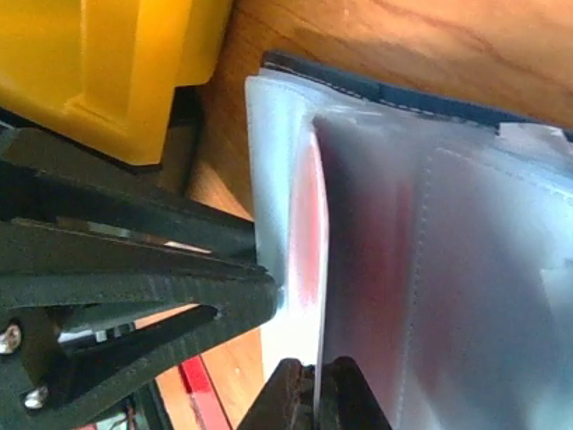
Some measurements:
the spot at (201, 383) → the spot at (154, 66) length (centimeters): 19
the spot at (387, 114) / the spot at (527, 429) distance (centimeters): 5
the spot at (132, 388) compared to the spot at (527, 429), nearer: spot at (527, 429)
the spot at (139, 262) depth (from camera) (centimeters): 13
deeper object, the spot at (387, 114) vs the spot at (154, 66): spot at (154, 66)
